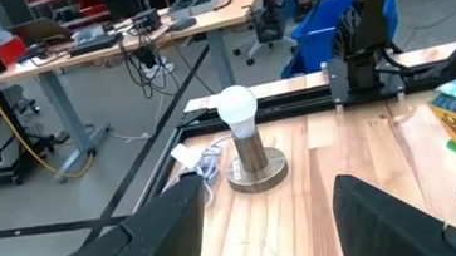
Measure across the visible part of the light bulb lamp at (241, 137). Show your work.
Physical size ≈ 15.8 cm
Edges: (220, 94), (267, 188)
Size in pixels = √((267 − 220)² + (188 − 94)²) = 105 px
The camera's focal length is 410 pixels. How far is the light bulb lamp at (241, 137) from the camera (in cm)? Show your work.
Distance = focal length × physical size / size in pixels = 410 × 15.8 / 105 = 61.7 cm
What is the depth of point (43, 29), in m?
2.536
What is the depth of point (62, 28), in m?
2.514
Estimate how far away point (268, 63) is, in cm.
328.6
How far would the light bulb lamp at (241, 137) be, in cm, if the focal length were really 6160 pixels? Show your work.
Distance = focal length × physical size / size in pixels = 6160 × 15.8 / 105 = 926.9 cm
